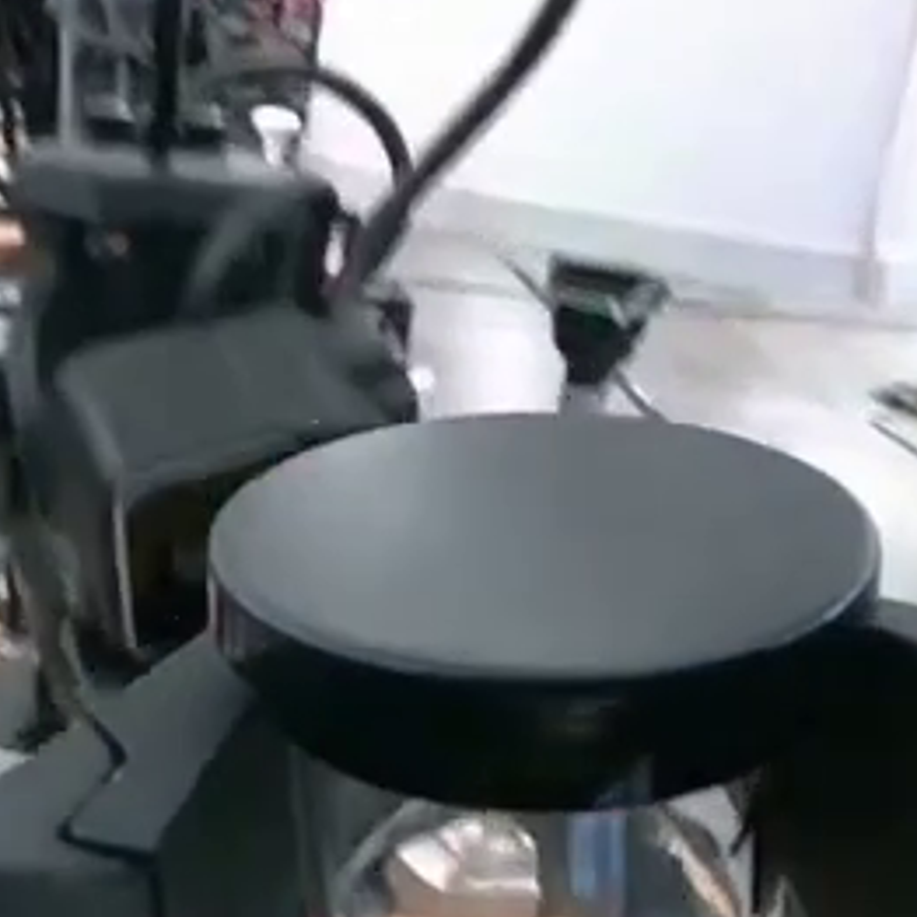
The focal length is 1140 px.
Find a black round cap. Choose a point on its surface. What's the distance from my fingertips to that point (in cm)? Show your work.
Where the fingertips would meet: at (534, 629), depth ~ 10.9 cm
Black round cap: at (537, 596), depth ~ 7.7 cm
Ahead = object depth - fingertip depth = 7.7 - 10.9 = -3.2 cm
Right of the fingertips ~ -0.3 cm
Down from the fingertips ~ -0.8 cm
Distance = sqrt(ahead**2 + right**2 + down**2) = sqrt((-3.2)**2 + (-0.3)**2 + (-0.8)**2) = 3.3 cm
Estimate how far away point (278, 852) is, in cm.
8.3
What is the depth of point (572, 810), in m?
0.073
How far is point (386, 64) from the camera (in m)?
0.367
